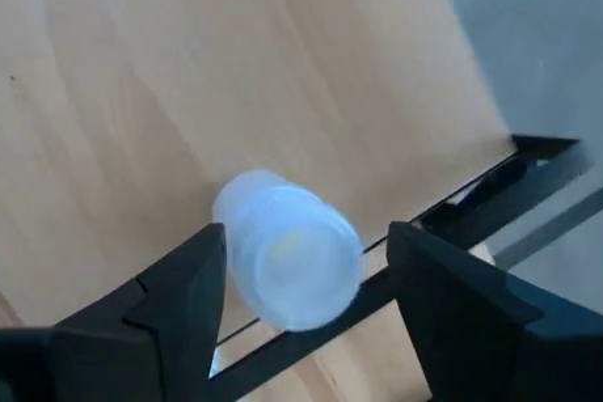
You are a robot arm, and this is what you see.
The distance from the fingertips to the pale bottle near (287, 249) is 12 millimetres.
